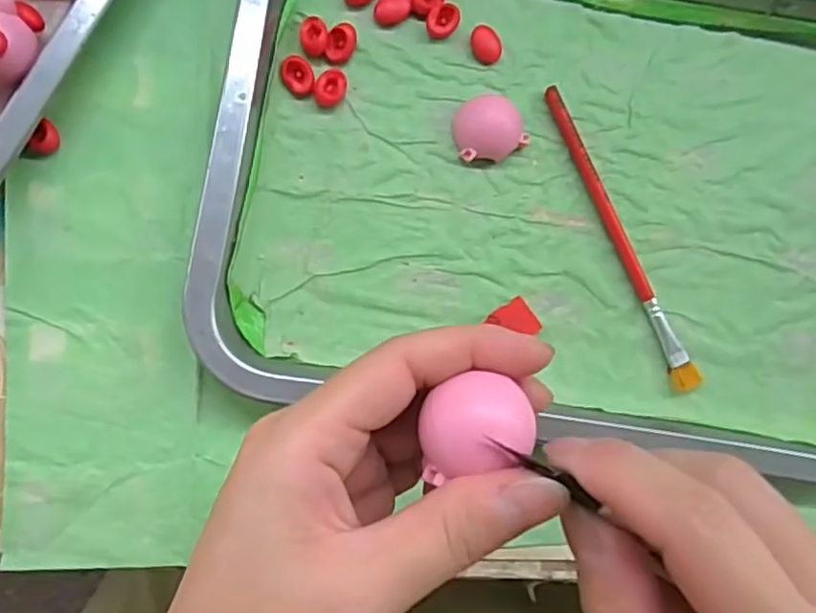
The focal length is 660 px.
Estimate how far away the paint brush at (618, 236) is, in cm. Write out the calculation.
Edge pixels: (545, 95), (691, 391)
Real size across the line of sight ≈ 14.2 cm
Apparent size = √((691 − 545)² + (391 − 95)²) = 330 px
Depth = focal length × real size / apparent size = 660 × 14.2 / 330 = 28.4 cm
